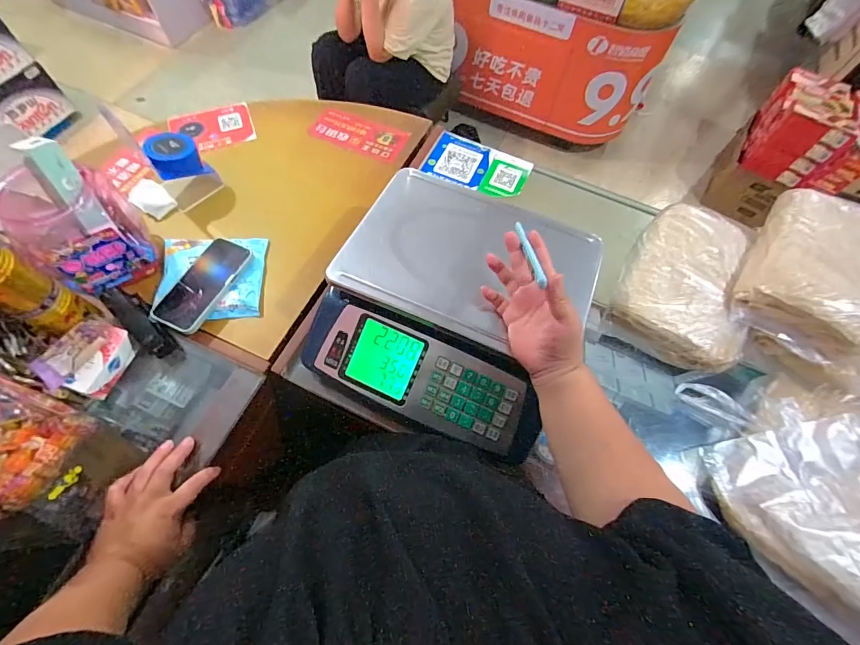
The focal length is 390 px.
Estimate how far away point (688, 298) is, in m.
0.632
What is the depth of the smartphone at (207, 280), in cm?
61.9
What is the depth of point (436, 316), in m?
0.496
